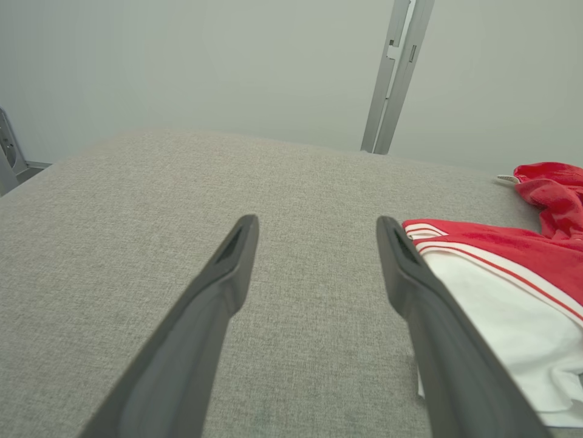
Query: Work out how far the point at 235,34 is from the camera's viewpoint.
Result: 64.2 cm
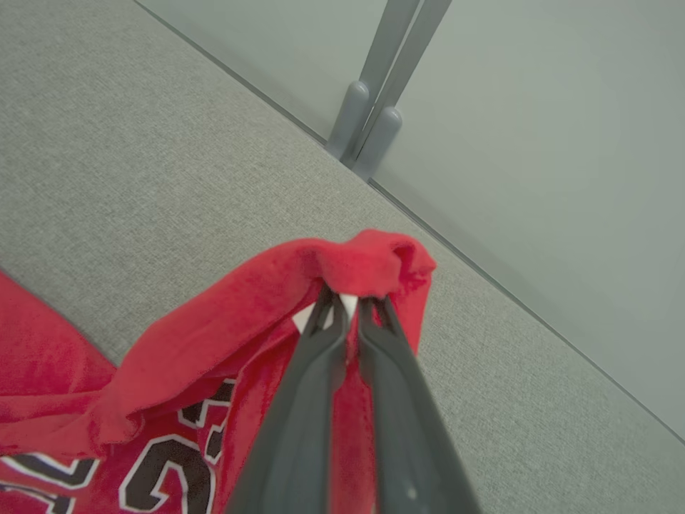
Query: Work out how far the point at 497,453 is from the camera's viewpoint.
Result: 25.4 cm
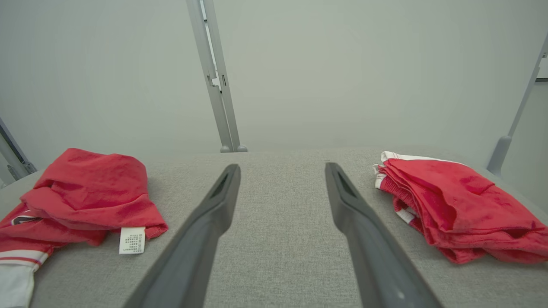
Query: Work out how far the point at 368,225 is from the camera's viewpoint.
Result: 7.4 cm
